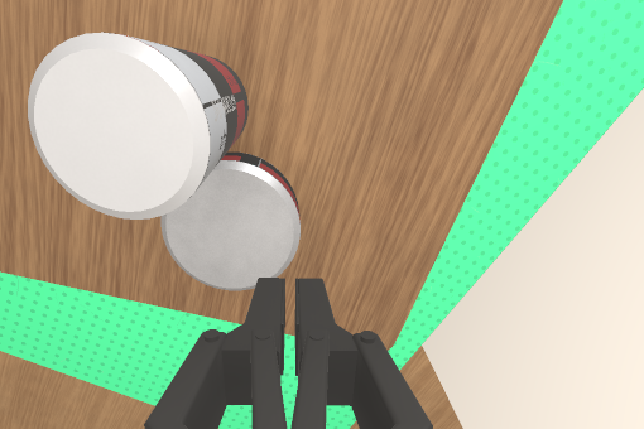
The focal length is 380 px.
the can at pixel 133,121 up/down offset (gripper frame) (inches; use signs: + is down) ... -3
three-part fingertip move to the can at pixel 235,225 (inches; count right and down and forward as positive) ... [-1, +0, +3]
jaw tips to the point at 371,256 forward along the approach axis (inches) ... 5
